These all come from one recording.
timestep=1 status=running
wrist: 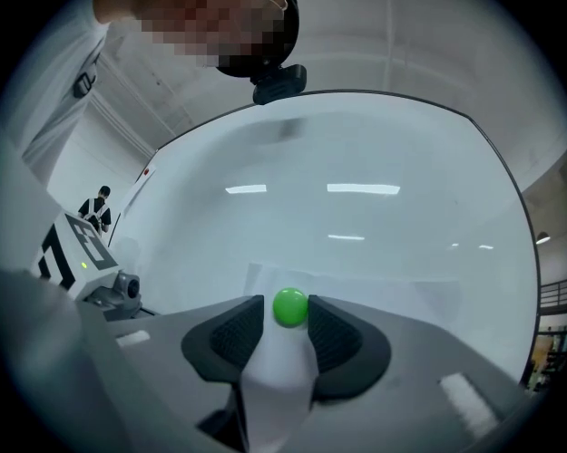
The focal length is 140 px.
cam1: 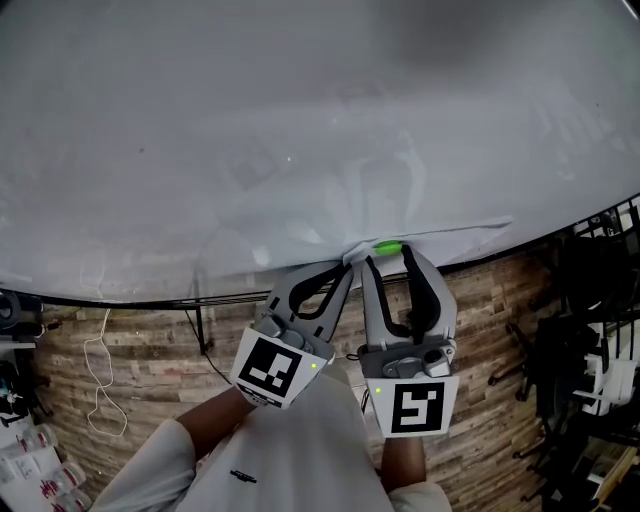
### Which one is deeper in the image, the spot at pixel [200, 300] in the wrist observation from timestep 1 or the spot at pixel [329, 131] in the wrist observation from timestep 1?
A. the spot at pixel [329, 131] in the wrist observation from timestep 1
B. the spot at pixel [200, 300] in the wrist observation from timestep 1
A

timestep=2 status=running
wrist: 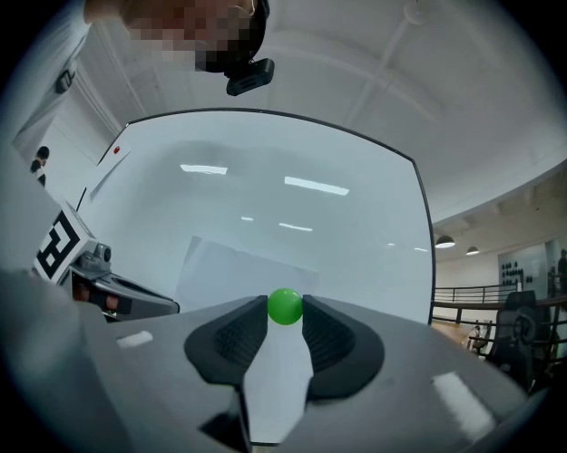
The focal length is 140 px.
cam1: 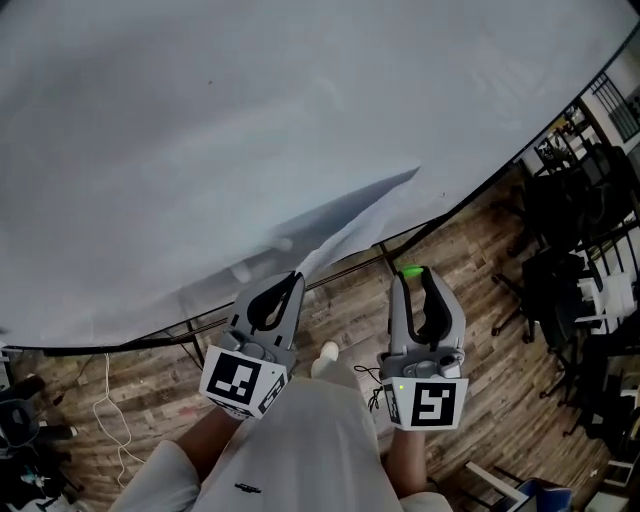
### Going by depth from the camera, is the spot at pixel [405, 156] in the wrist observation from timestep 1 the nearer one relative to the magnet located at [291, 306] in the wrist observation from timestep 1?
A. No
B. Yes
A

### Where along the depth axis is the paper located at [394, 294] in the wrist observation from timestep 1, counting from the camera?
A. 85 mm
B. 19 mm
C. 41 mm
A

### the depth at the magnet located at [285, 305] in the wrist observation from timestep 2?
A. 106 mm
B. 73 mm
A

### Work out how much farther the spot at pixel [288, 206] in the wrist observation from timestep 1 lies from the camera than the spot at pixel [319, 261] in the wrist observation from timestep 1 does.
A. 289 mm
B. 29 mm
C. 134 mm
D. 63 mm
B

